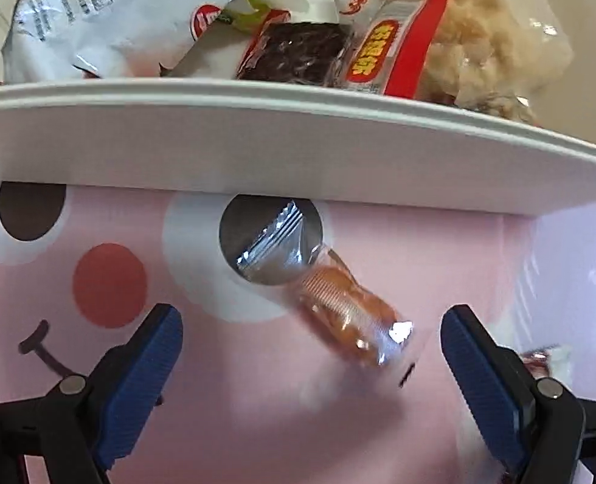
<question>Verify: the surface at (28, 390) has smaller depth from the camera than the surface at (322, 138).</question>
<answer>No.</answer>
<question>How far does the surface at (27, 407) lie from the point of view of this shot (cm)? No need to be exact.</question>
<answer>About 7cm.</answer>
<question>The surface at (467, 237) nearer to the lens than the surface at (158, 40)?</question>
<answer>No.</answer>
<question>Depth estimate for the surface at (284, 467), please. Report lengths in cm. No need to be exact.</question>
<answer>About 12cm.</answer>
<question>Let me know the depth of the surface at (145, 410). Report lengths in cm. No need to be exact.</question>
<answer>About 8cm.</answer>
